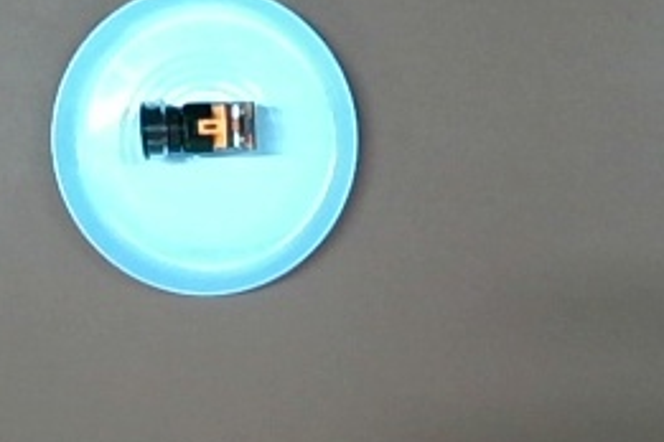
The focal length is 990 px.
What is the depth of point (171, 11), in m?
0.59
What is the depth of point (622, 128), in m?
0.59
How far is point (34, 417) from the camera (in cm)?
64.0
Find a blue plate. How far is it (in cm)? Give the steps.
Pixel: (227, 224)
Endpoints: (52, 138), (357, 138)
Apparent size = 357 − 52 = 305 px
Real size ≈ 18.3 cm
Depth = focal length × real size / apparent size = 990 × 18.3 / 305 = 59.4 cm
